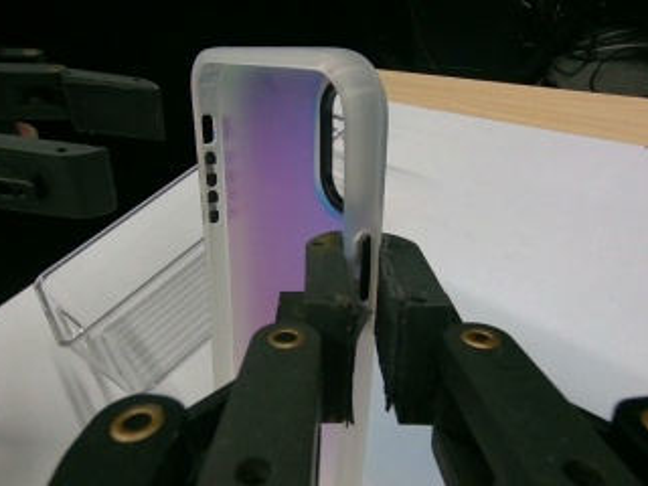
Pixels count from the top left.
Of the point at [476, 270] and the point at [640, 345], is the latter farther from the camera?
nope
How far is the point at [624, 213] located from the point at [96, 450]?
33.0 cm
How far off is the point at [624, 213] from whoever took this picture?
28.9 cm
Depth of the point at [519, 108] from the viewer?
44.4 cm
